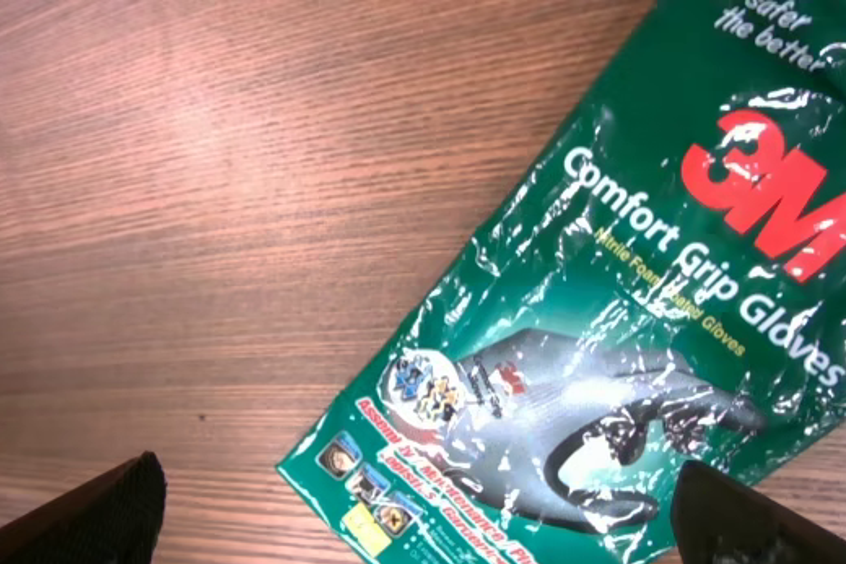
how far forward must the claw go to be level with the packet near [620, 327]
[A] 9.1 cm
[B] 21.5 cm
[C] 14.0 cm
[A]
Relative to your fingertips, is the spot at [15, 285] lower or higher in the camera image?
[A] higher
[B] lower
[A]
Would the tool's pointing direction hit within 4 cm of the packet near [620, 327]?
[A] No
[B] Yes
[A]
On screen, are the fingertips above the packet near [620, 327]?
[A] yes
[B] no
[B]
